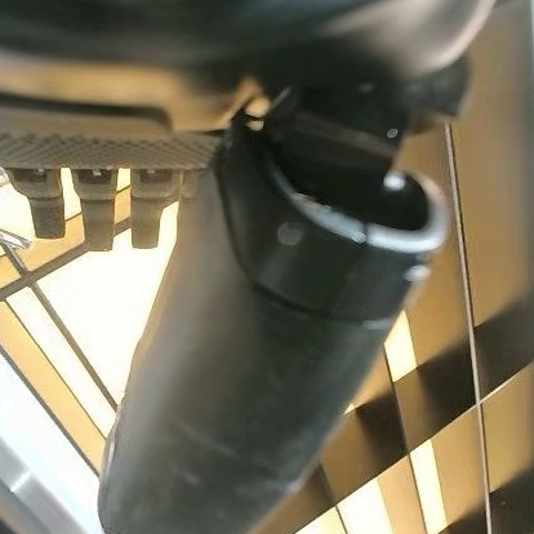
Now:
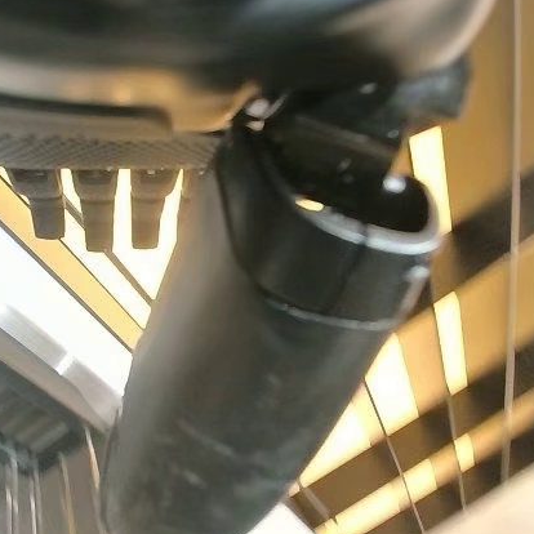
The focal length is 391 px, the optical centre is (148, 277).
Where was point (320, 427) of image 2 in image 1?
on the gripper
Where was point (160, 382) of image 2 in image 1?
on the gripper
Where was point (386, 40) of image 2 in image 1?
on the gripper
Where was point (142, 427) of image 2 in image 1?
on the gripper
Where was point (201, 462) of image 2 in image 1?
on the gripper
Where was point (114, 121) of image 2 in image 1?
on the gripper
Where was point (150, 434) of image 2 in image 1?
on the gripper
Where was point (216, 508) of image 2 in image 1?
on the gripper
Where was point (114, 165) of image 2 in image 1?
on the gripper
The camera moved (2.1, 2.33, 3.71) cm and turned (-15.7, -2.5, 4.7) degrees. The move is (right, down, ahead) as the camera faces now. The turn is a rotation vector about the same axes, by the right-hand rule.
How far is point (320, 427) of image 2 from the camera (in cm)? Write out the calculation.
Same point in image 1: it moves with the camera, so can't triangulate
Depth ≈ 6.4 cm
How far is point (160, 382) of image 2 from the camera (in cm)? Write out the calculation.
Same point in image 1: it moves with the camera, so can't triangulate
Depth ≈ 7.0 cm
